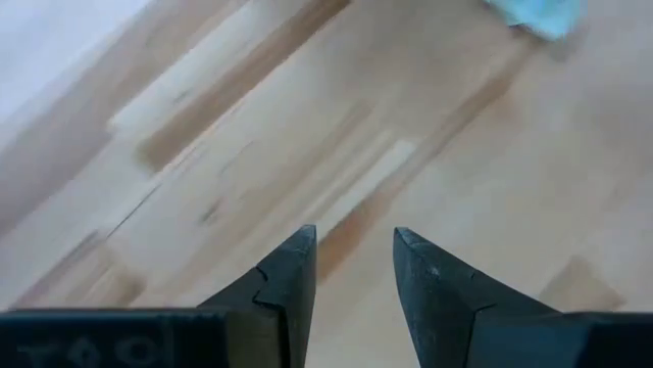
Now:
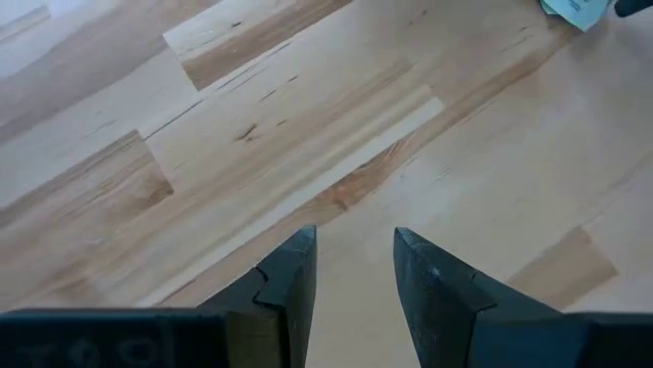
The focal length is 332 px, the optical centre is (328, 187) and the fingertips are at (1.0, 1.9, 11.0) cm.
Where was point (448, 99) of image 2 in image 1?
[416, 139]
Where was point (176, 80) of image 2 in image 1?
[128, 167]
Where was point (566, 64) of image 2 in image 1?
[539, 76]
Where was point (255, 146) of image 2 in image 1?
[223, 222]
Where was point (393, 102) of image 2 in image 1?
[359, 151]
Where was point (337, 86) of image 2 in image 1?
[296, 144]
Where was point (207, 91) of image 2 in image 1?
[164, 173]
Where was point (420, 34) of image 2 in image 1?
[375, 70]
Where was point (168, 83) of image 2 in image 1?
[121, 172]
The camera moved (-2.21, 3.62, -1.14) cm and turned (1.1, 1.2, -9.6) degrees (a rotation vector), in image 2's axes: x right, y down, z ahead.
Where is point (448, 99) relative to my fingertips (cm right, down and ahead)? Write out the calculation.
Same point in image 1: (416, 139)
Lens distortion: small
Without the rotation = (416, 139) rotated by (-1.1, -1.2, 9.6) degrees = (415, 160)
Parallax in y = 160 - 99 = 61 px
Pixels from centre = 160 - 187 = -27 px
Depth = (focal length * move down - pixels from centre * move ahead) / parallax = (332 * 3.62 - (-27) * (-1.14)) / 61 = (1201.84 - 30.78) / 61 = 1171.06 / 61 = 19.2 cm
Right of the camera = (x - centre x) * depth / focal length = (448 - 328) * 19.2 / 332 = 6.9 cm
Down from the camera = (y - centre y) * depth / focal length = (99 - 187) * 19.2 / 332 = -5.1 cm
Offset = (right, down, depth) - fingertips = (6.9, -5.1, 19.2) - (1.0, 1.9, 11.0) = (5.9, -7.0, 8.2) cm
Between the fingers? no
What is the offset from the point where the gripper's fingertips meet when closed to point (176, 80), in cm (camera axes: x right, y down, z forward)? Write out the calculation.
Same point in image 1: (128, 167)
Lens distortion: small
Without the rotation = (128, 167) rotated by (-1.1, -1.2, 9.6) degrees = (125, 139)
Parallax in y = 139 - 80 = 59 px
Pixels from centre = 139 - 187 = -48 px
Depth = (focal length * move down - pixels from centre * move ahead) / parallax = (332 * 3.62 - (-48) * (-1.14)) / 59 = (1201.84 - 54.72) / 59 = 1147.12 / 59 = 19.4 cm
Right of the camera ~ -9.1 cm
Down from the camera ~ -6.3 cm
Offset = (right, down, depth) - fingertips = (-9.1, -6.3, 19.4) - (1.0, 1.9, 11.0) = (-10.1, -8.2, 8.4) cm
Between the fingers? no
